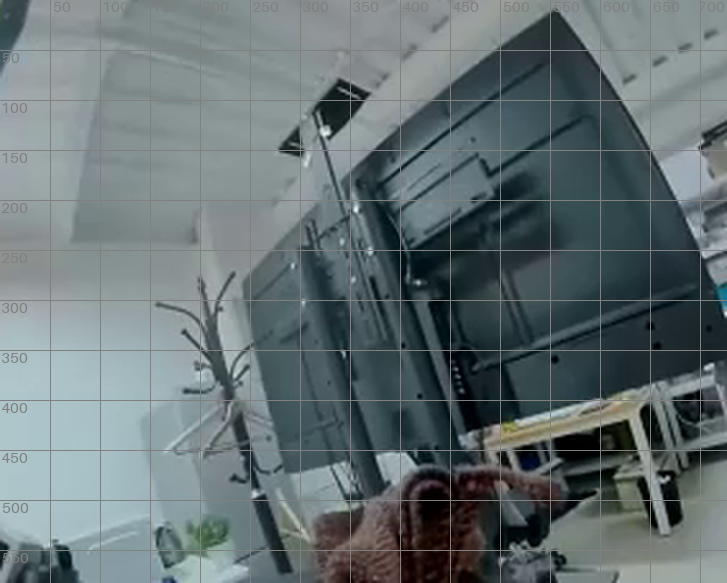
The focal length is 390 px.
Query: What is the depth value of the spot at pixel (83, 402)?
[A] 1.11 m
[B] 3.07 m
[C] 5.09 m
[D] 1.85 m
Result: D
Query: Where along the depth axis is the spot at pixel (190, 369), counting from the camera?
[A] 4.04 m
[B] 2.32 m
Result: B
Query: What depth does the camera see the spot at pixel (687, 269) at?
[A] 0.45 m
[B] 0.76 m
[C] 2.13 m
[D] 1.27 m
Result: A
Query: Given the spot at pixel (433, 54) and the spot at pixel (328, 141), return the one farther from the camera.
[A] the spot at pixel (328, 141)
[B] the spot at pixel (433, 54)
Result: B
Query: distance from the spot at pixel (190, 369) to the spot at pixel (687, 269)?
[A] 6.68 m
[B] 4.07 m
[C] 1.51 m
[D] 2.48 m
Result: D
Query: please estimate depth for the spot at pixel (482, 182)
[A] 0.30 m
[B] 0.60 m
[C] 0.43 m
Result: B
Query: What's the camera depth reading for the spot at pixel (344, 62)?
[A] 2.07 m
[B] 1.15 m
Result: A
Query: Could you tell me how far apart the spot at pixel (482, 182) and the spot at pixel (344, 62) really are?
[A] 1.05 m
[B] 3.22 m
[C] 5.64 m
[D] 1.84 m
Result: D
